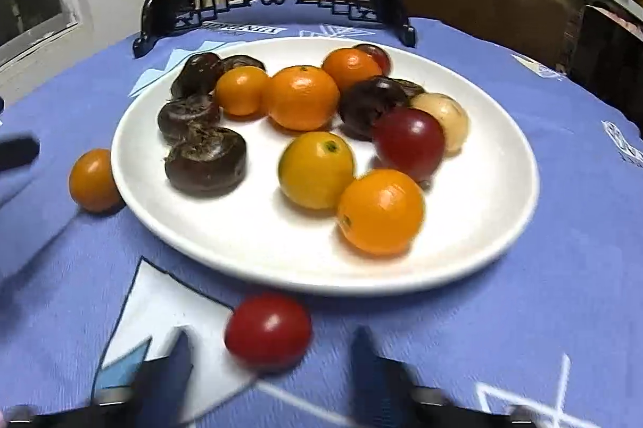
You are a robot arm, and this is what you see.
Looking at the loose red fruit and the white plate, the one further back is the white plate.
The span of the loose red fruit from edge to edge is 2.8 centimetres.
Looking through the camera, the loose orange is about 16.0 centimetres away.
